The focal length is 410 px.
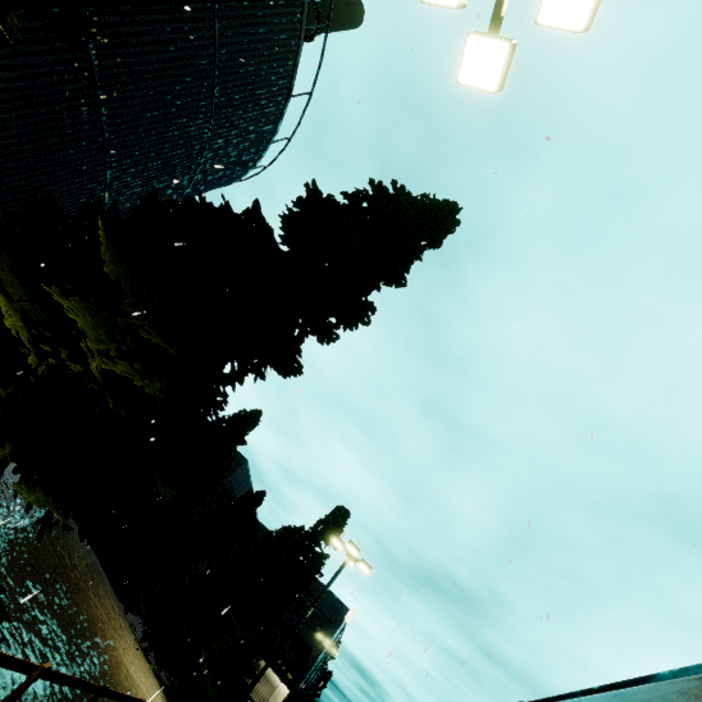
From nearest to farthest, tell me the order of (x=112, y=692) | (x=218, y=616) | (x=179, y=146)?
(x=112, y=692) → (x=179, y=146) → (x=218, y=616)

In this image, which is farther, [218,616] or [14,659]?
[218,616]

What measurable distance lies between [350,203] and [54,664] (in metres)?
13.9

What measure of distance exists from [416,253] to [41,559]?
15750mm

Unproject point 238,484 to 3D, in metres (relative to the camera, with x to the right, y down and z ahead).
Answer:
(-12.35, 14.62, 45.89)

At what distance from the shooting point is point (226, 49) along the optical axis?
33.3 feet

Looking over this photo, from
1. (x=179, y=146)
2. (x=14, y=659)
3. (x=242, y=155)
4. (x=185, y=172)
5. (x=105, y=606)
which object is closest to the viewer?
(x=14, y=659)

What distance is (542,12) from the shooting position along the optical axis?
5145 millimetres

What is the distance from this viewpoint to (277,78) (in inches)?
478

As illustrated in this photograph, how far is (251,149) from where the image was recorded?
1432 cm

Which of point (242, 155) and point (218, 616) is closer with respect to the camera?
point (242, 155)

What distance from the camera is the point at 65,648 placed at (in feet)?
34.7

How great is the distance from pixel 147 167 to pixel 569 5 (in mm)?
10650

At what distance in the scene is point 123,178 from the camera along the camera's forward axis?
11.1m

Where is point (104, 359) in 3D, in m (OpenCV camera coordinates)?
(-4.30, 0.12, 7.15)

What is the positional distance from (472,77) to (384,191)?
23.4 ft

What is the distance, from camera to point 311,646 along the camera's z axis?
4709cm

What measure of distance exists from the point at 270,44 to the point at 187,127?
327cm

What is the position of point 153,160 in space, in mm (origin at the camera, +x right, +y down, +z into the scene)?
(-5553, -5386, 11281)

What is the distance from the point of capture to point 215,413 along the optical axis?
8.31 metres

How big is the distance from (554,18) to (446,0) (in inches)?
62.4

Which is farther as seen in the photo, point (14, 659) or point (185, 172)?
point (185, 172)

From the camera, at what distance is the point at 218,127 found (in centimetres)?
1199
